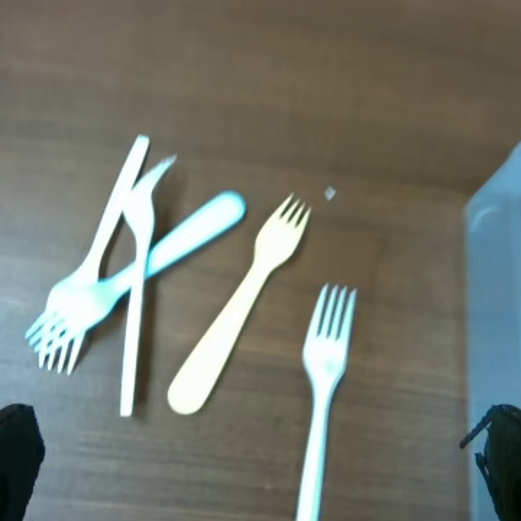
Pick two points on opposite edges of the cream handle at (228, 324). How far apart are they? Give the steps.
True size ≈ 10.2 cm
Endpoints: (176, 412), (262, 269)
Size in pixels = √((262 − 176)² + (412 − 269)²) = 167 px
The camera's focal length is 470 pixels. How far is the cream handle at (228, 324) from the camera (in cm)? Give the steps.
Distance from the camera = focal length × true size / size in pixels = 470 × 10.2 / 167 = 28.7 cm
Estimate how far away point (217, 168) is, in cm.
33.7
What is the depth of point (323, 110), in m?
0.367
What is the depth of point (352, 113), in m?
0.368
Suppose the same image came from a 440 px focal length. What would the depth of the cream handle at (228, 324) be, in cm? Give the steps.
Distance from the camera = focal length × true size / size in pixels = 440 × 10.2 / 167 = 26.9 cm
